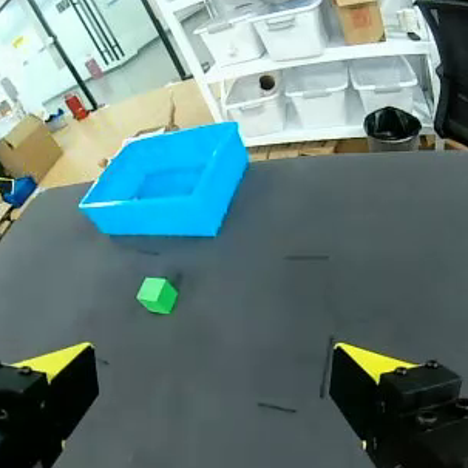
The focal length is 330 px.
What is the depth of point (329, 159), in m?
0.44
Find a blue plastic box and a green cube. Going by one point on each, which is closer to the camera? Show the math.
Blue plastic box: pixel (172, 183), depth ≈ 54.2 cm
Green cube: pixel (158, 295), depth ≈ 34.6 cm
Depths: 34.6 < 54.2
Closer to the camera: green cube
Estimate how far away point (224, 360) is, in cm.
29.8
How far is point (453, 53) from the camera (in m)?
0.68
